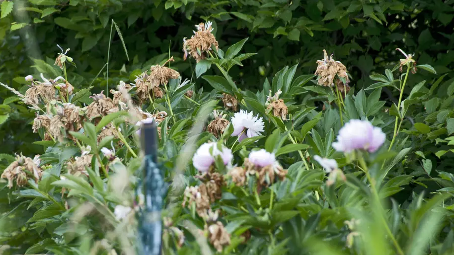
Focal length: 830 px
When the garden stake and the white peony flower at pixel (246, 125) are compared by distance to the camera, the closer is the garden stake.
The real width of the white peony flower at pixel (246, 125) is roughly 6cm.
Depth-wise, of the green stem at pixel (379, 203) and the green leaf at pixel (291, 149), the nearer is the green stem.
